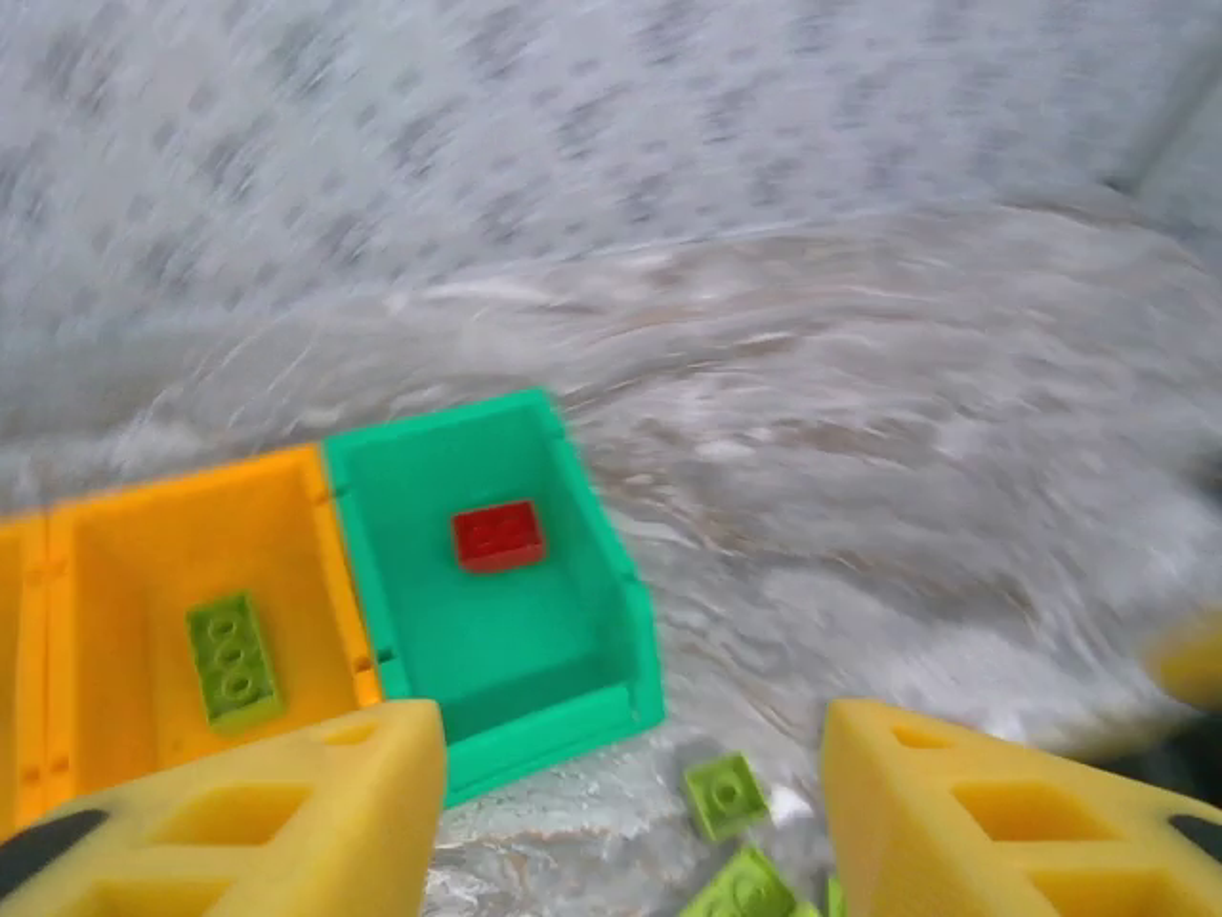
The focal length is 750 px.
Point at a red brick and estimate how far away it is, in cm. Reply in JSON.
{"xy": [499, 535], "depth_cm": 42.0}
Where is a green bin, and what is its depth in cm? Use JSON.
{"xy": [499, 640], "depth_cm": 40.5}
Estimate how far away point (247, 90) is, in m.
0.435
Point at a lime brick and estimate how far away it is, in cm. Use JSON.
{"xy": [230, 658], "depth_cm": 36.8}
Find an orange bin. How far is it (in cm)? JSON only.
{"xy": [134, 574], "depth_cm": 38.3}
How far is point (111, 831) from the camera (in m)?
0.060
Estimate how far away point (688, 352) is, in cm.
55.0
